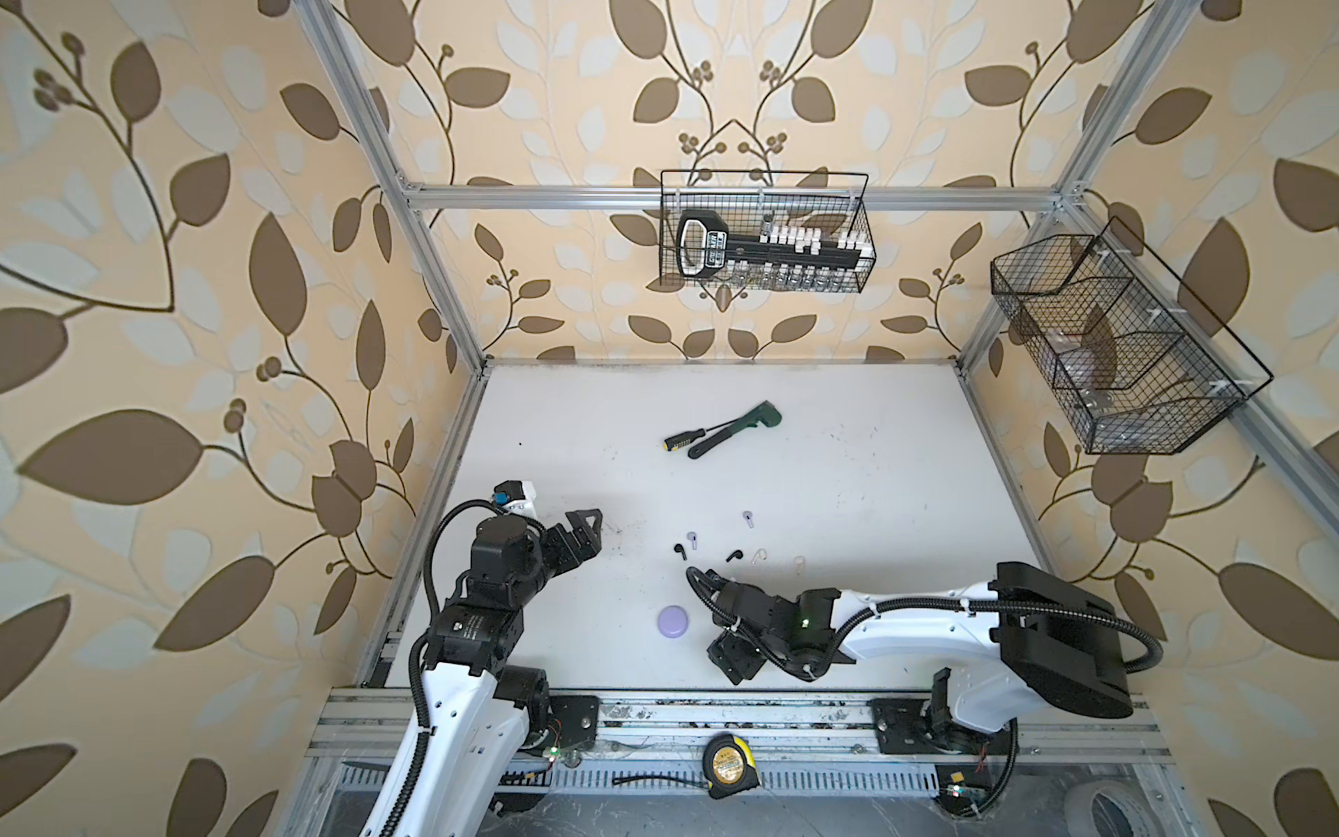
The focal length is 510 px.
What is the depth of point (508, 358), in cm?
125.6
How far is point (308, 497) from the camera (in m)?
0.74
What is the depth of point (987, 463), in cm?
105.7
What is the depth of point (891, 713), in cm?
75.9
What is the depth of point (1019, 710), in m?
0.54
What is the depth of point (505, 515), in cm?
66.5
